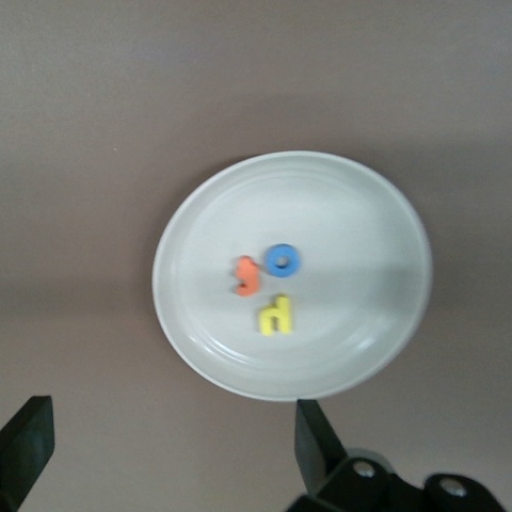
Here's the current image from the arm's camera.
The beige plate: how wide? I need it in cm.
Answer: 20.0
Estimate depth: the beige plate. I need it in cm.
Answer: 29.0
